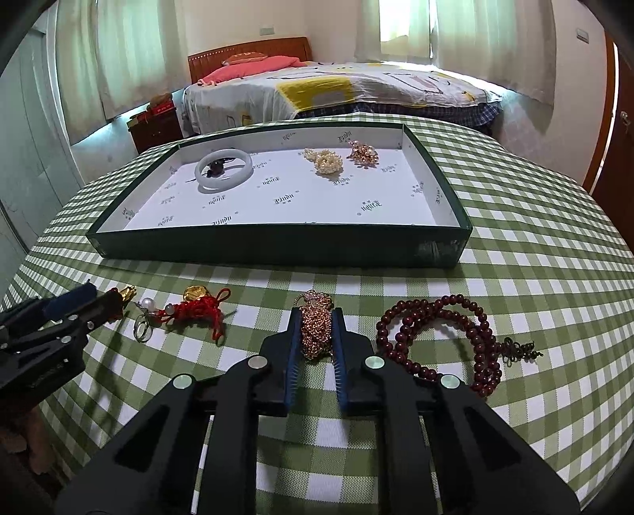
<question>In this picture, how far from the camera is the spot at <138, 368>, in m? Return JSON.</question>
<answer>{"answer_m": 0.110}</answer>
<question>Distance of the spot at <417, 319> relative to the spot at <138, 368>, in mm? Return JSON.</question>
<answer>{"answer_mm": 169}</answer>
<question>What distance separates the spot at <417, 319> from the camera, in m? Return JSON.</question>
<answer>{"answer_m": 0.119}</answer>
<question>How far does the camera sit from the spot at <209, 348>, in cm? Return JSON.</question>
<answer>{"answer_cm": 12.3}</answer>
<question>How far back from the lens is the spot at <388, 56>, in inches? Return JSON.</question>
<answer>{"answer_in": 53.7}</answer>
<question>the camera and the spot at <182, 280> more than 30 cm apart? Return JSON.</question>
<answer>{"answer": false}</answer>
